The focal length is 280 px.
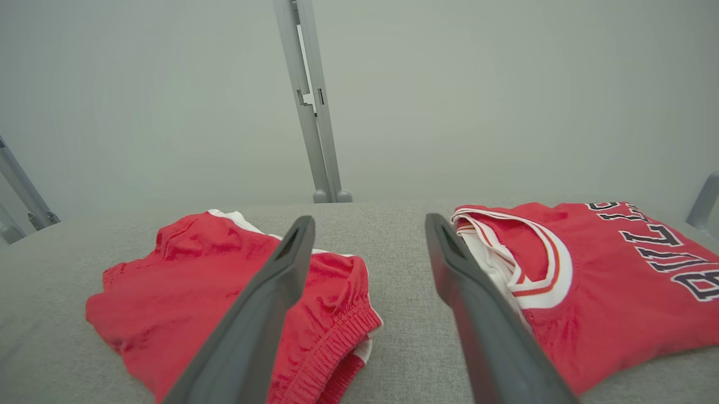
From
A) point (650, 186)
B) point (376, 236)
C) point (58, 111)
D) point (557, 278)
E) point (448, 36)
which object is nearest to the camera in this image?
point (557, 278)

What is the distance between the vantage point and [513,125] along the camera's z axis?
61.5 centimetres

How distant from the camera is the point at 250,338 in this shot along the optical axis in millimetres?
62

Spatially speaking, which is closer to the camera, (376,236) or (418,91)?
(376,236)

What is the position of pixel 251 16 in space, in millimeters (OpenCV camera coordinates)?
(-233, -401, 585)

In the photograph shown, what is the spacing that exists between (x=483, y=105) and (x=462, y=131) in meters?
0.068

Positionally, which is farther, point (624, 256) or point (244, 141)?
point (244, 141)

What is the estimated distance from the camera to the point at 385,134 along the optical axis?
2.162ft

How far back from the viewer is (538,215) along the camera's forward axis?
0.283m

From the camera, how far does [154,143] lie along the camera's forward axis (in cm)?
76.2

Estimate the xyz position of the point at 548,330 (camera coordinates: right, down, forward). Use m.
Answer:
(0.118, 0.081, 0.169)

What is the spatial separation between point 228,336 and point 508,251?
0.789ft

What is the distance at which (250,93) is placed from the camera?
0.667 metres

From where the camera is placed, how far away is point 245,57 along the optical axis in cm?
62.8

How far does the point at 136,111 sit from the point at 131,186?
0.834ft

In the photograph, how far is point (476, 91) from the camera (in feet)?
1.936

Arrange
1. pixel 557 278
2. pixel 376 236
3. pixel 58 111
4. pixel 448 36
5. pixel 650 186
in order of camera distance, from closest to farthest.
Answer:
pixel 557 278, pixel 376 236, pixel 448 36, pixel 650 186, pixel 58 111

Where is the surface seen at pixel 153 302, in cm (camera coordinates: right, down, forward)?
(-17.0, 8.3, 22.3)

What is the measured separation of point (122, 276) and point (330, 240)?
0.715 feet

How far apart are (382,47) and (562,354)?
588 millimetres

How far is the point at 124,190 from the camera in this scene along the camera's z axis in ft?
2.789

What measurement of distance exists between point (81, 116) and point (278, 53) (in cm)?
62.8

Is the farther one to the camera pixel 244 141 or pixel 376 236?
pixel 244 141
